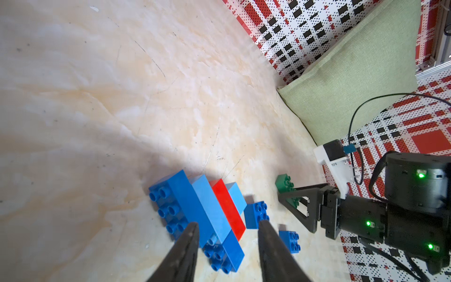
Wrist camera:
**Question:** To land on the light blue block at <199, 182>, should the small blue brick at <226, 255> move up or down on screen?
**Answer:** Up.

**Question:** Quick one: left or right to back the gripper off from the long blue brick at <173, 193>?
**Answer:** Right.

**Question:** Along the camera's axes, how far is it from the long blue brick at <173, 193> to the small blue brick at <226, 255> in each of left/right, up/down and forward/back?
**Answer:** 45 mm to the right / 65 mm down / 23 mm forward.

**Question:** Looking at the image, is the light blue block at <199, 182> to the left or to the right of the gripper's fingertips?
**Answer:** Left.

